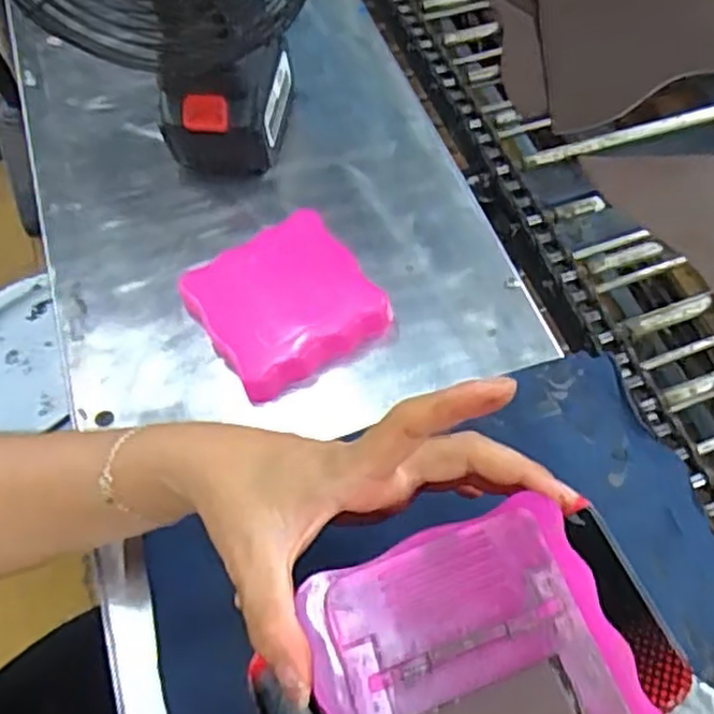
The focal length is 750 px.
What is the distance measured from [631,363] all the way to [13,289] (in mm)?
812

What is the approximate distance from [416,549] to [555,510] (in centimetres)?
5.7

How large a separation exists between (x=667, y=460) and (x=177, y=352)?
1.032 feet

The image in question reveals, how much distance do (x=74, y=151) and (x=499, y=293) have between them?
33.8 cm

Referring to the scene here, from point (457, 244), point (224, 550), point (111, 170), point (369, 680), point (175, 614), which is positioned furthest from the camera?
point (111, 170)

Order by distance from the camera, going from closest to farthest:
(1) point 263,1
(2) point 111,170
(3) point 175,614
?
1. (3) point 175,614
2. (1) point 263,1
3. (2) point 111,170

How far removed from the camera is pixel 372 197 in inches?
22.01

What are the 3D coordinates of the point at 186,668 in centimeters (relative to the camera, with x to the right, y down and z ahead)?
(-8.1, 15.4, 39.2)

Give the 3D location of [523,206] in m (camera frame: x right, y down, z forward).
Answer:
(0.131, -0.117, 0.561)

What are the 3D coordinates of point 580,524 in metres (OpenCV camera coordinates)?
(0.100, 0.074, 0.320)

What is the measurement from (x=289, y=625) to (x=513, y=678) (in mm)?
81

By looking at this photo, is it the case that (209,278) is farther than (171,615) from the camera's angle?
Yes

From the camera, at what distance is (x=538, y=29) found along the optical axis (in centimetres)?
65.8

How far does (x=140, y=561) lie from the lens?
447 millimetres

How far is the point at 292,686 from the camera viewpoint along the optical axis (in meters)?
0.268

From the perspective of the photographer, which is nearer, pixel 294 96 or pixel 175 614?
pixel 175 614

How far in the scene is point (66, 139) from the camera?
59.2cm

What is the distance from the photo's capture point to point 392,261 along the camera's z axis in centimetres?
51.6

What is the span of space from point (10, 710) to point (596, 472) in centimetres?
40.9

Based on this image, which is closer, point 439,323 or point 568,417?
point 568,417

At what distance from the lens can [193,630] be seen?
0.400 metres

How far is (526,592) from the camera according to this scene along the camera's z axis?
27.1 cm

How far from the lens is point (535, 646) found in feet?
0.861
